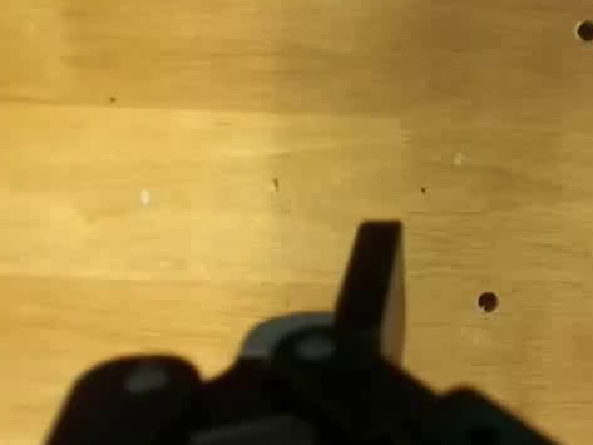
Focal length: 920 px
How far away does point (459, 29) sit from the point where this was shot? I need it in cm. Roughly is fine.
41 cm
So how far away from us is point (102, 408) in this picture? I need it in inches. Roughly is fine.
4 in
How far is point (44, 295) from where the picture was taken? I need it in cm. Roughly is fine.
45 cm
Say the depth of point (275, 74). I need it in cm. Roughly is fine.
43 cm
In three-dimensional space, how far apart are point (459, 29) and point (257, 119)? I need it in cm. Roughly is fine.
10 cm
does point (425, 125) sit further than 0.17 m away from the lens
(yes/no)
yes
